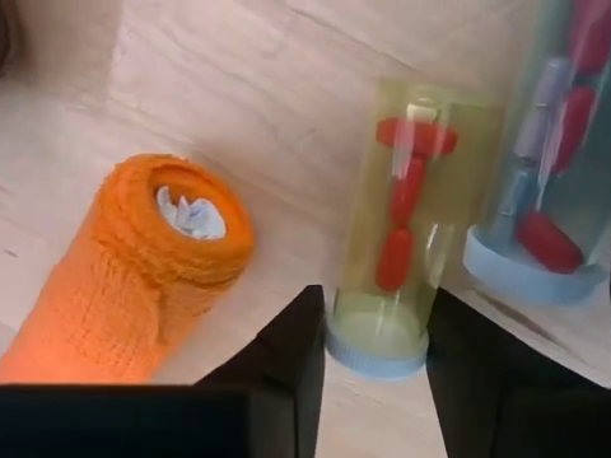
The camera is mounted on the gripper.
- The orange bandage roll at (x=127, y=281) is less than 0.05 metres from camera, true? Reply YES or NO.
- NO
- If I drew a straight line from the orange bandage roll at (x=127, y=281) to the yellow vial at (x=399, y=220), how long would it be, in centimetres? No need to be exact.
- 6 centimetres
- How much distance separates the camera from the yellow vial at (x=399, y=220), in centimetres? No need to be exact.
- 8 centimetres
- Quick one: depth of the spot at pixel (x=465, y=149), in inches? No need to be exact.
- 3 inches
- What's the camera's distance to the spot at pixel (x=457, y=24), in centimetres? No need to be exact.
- 7 centimetres
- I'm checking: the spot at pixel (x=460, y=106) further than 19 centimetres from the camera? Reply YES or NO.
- NO
